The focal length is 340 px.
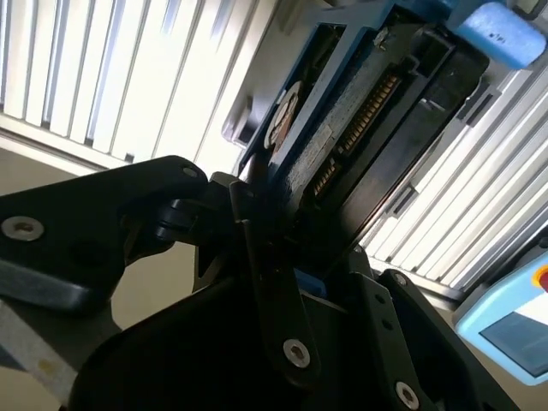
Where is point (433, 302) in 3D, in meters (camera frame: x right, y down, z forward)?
(0.217, 0.133, 0.454)

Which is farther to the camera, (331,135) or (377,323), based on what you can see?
(331,135)

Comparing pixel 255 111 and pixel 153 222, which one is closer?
pixel 153 222

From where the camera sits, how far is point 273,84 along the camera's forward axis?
30.2 centimetres

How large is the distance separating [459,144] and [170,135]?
28.7 centimetres

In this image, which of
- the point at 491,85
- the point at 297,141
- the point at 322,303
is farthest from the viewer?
the point at 491,85

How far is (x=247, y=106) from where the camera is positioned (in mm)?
313

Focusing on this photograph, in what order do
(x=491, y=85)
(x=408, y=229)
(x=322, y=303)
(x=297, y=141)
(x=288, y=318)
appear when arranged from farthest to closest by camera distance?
(x=408, y=229) → (x=491, y=85) → (x=297, y=141) → (x=322, y=303) → (x=288, y=318)

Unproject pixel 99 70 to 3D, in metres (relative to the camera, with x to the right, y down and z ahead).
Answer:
(-0.155, -0.119, 0.301)

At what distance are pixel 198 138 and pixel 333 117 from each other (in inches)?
9.40

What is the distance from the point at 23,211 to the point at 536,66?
0.39 meters

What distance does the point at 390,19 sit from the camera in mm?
106

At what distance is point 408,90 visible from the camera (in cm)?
9.5

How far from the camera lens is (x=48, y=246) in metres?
0.07

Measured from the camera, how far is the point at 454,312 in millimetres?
465

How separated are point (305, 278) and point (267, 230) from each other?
2.3cm

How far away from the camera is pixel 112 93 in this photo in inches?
12.28

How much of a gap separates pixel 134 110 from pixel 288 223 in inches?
10.34

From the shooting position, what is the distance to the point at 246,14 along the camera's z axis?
278 millimetres

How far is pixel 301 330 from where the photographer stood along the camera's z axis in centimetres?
7.3

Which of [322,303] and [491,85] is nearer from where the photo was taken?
[322,303]

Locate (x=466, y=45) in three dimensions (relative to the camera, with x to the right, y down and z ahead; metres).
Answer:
(0.050, -0.041, 0.087)

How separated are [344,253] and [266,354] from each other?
0.06 m
